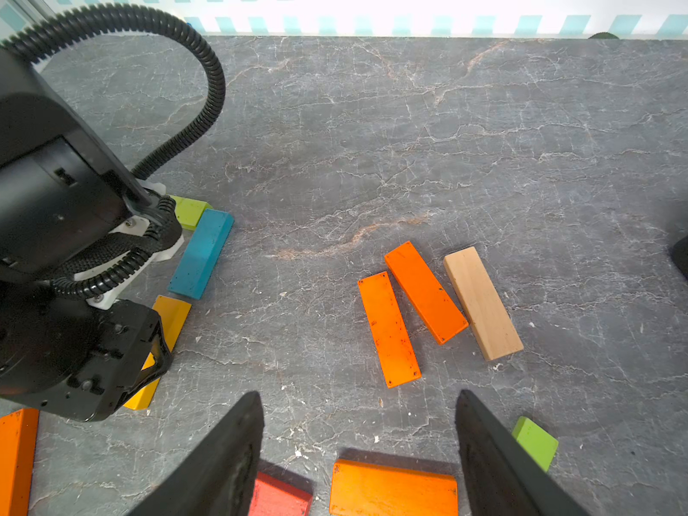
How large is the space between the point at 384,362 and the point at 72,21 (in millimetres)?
251

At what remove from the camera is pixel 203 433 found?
0.849 feet

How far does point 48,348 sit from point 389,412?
0.745 ft

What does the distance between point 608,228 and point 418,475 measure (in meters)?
0.27

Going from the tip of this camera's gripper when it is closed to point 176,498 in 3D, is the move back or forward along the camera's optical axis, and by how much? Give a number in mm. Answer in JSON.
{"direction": "back", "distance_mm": 35}

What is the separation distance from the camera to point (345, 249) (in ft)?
0.99

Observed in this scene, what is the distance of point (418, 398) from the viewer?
0.24m

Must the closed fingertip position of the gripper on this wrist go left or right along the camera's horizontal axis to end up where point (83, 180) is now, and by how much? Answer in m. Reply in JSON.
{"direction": "left", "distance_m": 0.122}

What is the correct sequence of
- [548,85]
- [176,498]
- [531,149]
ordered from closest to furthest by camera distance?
[176,498], [531,149], [548,85]

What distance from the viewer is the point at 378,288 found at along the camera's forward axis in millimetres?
267

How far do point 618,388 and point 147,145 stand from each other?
575 mm

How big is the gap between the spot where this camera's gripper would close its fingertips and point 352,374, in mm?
166

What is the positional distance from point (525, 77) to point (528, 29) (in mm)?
133

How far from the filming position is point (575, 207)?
27.8 cm

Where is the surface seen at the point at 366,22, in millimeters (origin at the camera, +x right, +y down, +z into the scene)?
(38, -358, 459)

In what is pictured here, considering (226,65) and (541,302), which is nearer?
(541,302)

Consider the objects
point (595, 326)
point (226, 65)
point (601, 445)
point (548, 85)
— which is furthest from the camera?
point (226, 65)

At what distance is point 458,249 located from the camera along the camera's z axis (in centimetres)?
28.2

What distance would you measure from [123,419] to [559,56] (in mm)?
619

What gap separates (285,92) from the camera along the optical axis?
409 mm

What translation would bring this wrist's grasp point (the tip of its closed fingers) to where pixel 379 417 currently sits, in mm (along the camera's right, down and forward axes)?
(24, 74, 144)

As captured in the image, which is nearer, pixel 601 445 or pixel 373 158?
pixel 601 445

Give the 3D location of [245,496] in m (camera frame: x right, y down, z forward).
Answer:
(-0.028, 0.065, 0.088)

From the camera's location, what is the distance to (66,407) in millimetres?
190

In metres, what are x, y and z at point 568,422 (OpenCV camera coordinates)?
(0.175, 0.119, 0.217)

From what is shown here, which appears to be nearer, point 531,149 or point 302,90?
point 531,149

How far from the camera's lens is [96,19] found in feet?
0.38
